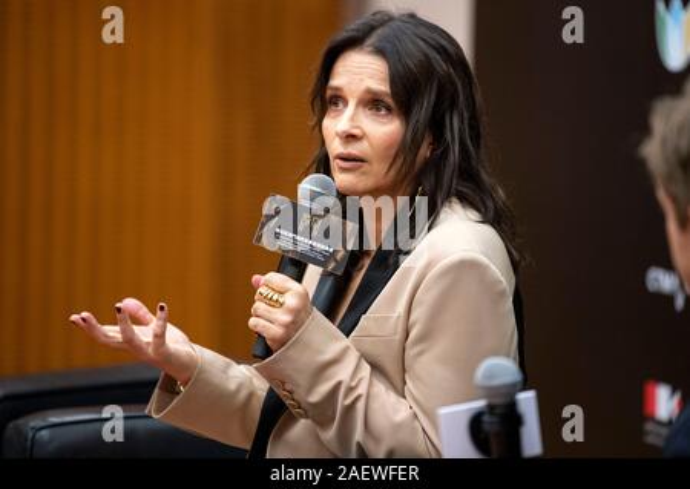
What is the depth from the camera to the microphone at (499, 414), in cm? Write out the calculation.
Opposite edges: (498, 357), (498, 458)
Real span across the line of sight ≈ 11.2 cm
Apparent span = 458 - 357 = 101 px
Focal length ≈ 4470 px
Depth = focal length × real span / apparent span = 4470 × 11.2 / 101 = 495.7 cm
